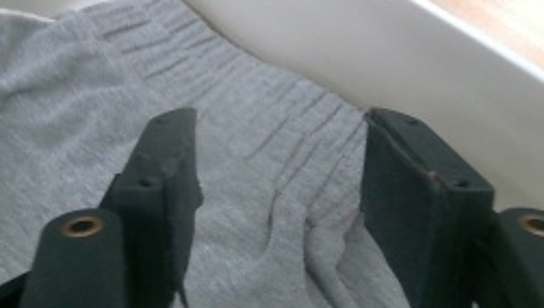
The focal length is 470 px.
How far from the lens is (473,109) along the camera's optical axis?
149 millimetres

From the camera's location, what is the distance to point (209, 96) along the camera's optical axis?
0.589ft

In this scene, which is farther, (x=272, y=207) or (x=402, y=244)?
(x=272, y=207)

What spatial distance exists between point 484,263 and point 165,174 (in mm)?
51

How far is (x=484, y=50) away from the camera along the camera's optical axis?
0.436ft

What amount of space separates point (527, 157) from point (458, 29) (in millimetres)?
45

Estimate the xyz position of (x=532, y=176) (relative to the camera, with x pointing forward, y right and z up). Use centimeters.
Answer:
(15.2, 8.0, -0.7)

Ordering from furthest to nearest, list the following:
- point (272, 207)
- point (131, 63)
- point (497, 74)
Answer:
point (131, 63)
point (272, 207)
point (497, 74)

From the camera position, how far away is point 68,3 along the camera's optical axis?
9.43 inches

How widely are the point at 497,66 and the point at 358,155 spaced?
0.171 ft

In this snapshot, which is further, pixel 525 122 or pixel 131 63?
pixel 131 63

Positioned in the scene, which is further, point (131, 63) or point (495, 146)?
point (131, 63)

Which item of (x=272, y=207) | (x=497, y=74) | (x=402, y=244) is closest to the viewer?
(x=402, y=244)

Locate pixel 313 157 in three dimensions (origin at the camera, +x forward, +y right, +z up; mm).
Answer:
(164, 14, -1)

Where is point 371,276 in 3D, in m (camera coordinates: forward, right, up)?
(0.167, 0.033, -0.041)

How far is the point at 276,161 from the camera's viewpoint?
164 mm

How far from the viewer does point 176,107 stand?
17.4cm

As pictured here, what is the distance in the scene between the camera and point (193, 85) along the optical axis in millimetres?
182

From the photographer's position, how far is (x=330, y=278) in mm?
153

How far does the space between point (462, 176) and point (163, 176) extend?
48 mm

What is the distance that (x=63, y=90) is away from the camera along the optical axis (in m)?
0.180

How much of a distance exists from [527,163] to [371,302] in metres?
0.066

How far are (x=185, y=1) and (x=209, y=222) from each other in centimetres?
11.3
